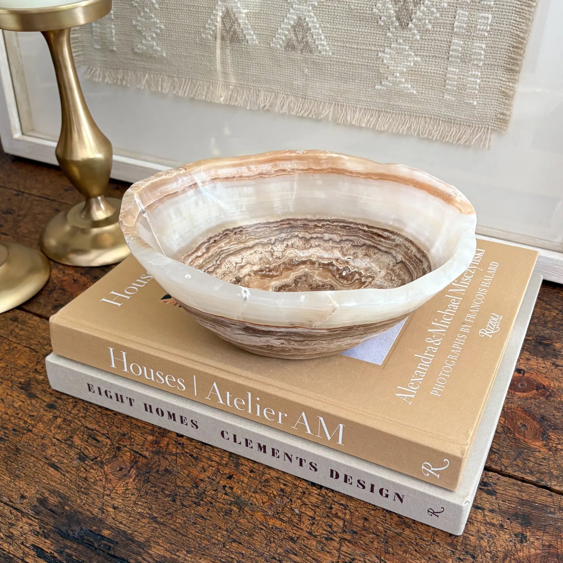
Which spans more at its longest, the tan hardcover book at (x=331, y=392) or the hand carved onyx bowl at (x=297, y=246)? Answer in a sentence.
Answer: It's the tan hardcover book.
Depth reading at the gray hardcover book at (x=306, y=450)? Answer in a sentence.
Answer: I'd estimate 0.631 metres.
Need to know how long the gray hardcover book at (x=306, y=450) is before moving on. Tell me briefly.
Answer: About 0.299 metres, I think.
